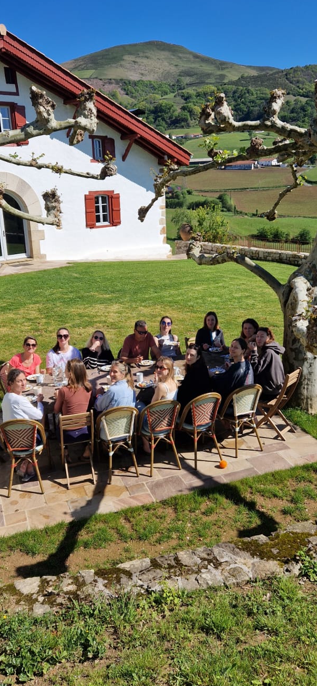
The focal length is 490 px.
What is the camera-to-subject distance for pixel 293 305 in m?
6.52

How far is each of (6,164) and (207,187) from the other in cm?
6215

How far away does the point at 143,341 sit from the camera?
8089 mm

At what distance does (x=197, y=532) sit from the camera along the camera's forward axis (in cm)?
498

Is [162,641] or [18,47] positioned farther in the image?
[18,47]

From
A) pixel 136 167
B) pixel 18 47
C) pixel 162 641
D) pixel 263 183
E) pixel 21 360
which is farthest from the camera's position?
pixel 263 183

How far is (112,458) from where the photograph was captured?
6315 mm

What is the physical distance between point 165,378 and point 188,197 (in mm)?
60670

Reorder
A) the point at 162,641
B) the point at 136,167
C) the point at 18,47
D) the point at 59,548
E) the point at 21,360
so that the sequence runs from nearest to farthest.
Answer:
1. the point at 162,641
2. the point at 59,548
3. the point at 21,360
4. the point at 18,47
5. the point at 136,167

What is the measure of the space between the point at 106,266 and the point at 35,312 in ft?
22.8

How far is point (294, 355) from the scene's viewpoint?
7091mm

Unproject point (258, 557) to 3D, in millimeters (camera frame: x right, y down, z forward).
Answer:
(856, 1824, 4272)

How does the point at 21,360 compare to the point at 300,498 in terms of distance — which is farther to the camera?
the point at 21,360

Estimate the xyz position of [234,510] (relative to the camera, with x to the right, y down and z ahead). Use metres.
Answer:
(0.81, 1.78, 5.32)

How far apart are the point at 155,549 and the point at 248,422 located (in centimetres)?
233

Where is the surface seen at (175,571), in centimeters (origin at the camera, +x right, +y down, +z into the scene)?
(14, 187, 413)

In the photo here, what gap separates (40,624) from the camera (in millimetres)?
3601

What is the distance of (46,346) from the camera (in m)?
10.2

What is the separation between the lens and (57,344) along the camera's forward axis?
7.57 metres

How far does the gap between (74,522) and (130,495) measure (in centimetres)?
73

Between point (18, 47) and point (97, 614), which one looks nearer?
point (97, 614)

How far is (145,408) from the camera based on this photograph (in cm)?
564

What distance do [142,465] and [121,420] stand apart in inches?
33.7
